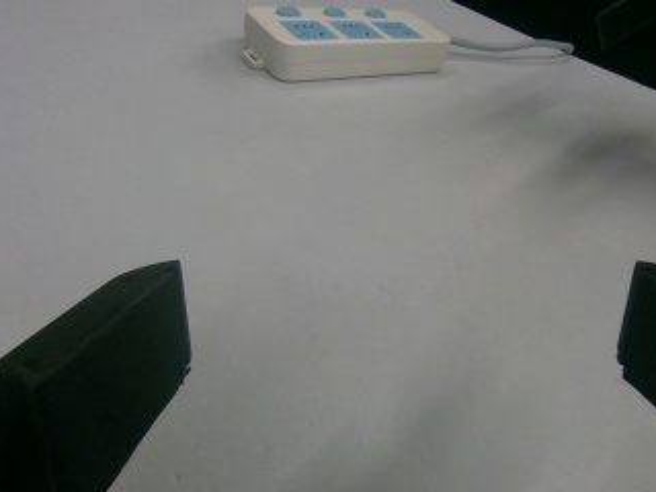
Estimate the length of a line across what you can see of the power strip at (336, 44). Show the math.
True size ≈ 17.0 cm
Opposite edges: (244, 44), (449, 44)
Size in pixels = 449 − 244 = 205 px
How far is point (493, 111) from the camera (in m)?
0.360
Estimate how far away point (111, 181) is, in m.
0.212
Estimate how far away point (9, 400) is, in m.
0.054
